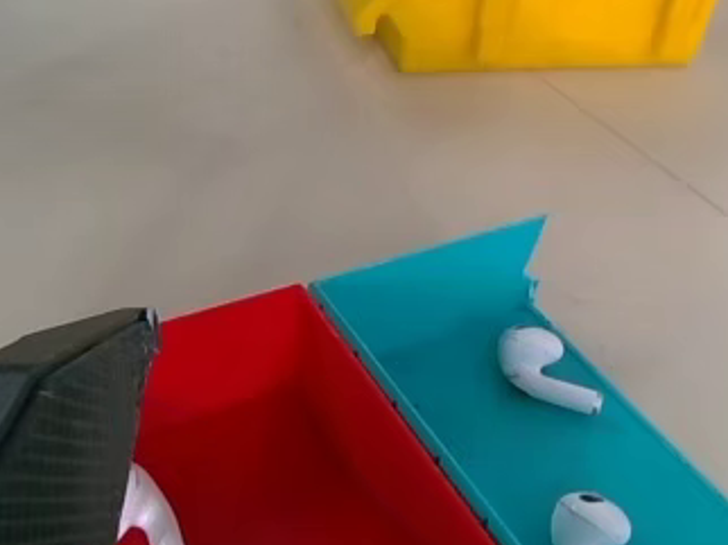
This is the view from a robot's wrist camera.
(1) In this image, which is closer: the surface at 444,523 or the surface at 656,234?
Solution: surface at 444,523
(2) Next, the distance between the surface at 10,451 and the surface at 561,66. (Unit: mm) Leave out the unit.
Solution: 383
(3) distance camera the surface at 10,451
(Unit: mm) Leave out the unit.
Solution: 67
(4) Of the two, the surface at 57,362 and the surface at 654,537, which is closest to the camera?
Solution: surface at 57,362
